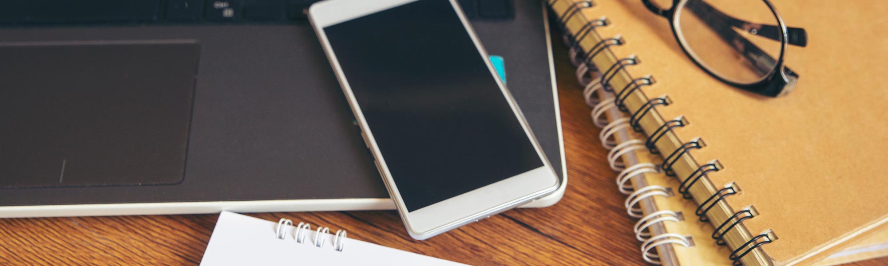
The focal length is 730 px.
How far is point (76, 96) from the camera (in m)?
0.351
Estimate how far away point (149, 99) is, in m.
0.353
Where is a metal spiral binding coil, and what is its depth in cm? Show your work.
Pixel: (304, 232)
Edge pixels: (274, 227), (344, 240)
Apparent span = √((344 − 274)² + (240 − 227)²) = 71 px
Actual span ≈ 3.2 cm
Distance from the camera = focal length × actual span ÷ apparent span = 730 × 3.2 ÷ 71 = 32.9 cm
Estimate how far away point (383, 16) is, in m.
0.372
